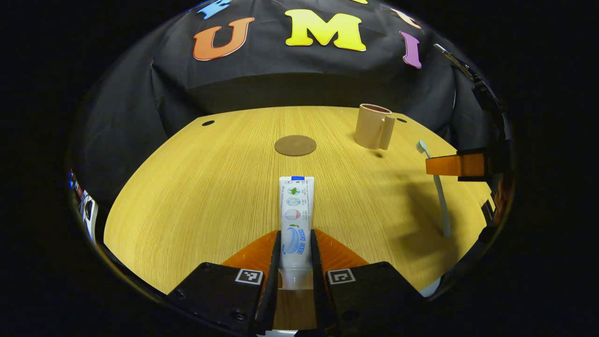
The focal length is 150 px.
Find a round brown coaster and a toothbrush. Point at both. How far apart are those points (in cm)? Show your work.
Round brown coaster: at (294, 145), depth: about 29.2 cm
Toothbrush: at (421, 146), depth: about 18.5 cm
Offset in the image plane: about 21.7 cm
Depth offset = 29.2 - 18.5 = 10.7 cm
Distance = sqrt(offset in the image plane^2 + depth offset^2) = sqrt(21.7^2 + 10.7^2) = 24.2 cm
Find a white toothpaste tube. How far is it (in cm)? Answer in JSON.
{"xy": [296, 186], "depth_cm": 16.3}
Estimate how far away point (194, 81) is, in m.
0.412
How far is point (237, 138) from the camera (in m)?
0.331
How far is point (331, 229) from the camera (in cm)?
15.4
